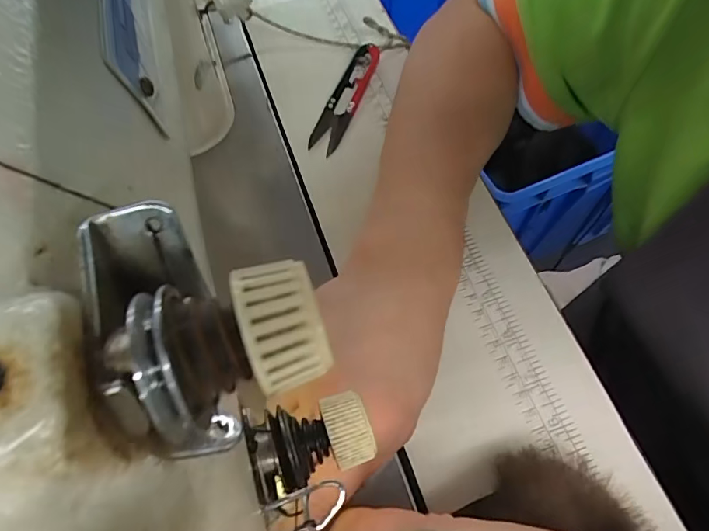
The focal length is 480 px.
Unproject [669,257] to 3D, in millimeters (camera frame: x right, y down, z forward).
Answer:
(159, -4, 243)

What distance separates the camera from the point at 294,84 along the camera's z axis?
43.9 centimetres

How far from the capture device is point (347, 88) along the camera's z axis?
1.206ft

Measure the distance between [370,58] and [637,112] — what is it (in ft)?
0.662

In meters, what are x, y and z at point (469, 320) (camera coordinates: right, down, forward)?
(0.067, 0.032, 0.282)

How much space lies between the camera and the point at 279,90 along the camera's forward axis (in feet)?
1.461

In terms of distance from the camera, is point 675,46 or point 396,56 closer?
point 675,46

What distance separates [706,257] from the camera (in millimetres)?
230

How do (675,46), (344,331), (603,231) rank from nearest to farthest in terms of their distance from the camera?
1. (344,331)
2. (675,46)
3. (603,231)

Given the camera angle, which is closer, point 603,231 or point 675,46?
point 675,46

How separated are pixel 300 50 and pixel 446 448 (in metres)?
0.333

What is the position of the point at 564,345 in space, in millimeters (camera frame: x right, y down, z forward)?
(120, 46, 277)

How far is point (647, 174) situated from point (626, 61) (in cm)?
6.2

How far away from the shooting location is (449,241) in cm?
24.4

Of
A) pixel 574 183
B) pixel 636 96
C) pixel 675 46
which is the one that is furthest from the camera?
pixel 574 183

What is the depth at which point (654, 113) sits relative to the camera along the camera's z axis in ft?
0.838

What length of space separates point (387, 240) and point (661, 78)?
162mm

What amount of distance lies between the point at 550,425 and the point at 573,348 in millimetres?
48

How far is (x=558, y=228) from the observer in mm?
951

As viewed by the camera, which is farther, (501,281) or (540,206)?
(540,206)

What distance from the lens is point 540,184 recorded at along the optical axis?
2.480ft

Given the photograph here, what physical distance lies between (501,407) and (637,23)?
8.32 inches

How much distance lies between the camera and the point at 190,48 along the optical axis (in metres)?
0.285
